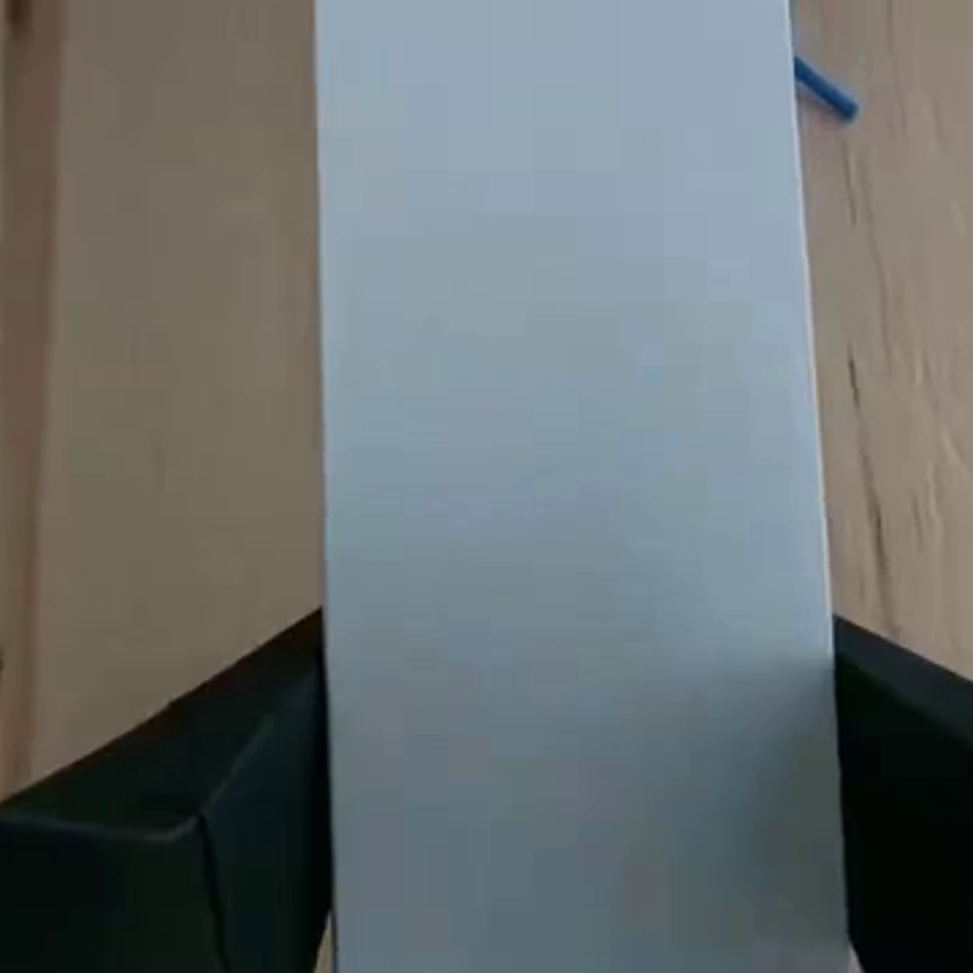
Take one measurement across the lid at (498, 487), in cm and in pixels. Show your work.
Physical size: about 4.5 cm
Opposite edges: (325, 494), (818, 476)
Size in pixels = sqrt((818 - 325)^2 + (494 - 476)^2) = 493 px
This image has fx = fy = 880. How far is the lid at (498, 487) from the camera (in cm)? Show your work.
Depth = focal length * physical size / size in pixels = 880 * 4.5 / 493 = 8.0 cm
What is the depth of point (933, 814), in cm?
7.2
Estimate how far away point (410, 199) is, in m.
0.082
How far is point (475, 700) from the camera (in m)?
0.078
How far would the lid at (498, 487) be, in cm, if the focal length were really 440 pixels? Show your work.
Depth = focal length * physical size / size in pixels = 440 * 4.5 / 493 = 4.0 cm
